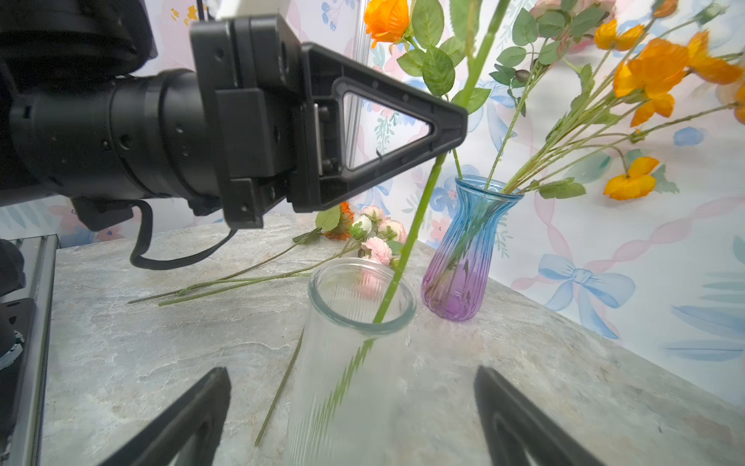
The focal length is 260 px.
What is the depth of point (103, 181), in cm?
12.1
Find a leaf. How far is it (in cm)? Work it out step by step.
Pixel: (438, 72)
Endpoints: (422, 72), (454, 72)
Span in pixels = 454 - 422 = 32 px
True span ≈ 4.3 cm
Distance = focal length * true span / span in pixels = 260 * 4.3 / 32 = 34.9 cm
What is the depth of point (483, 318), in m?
0.478
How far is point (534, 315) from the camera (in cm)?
51.0
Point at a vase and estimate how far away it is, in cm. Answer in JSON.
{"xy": [454, 284], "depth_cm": 44.5}
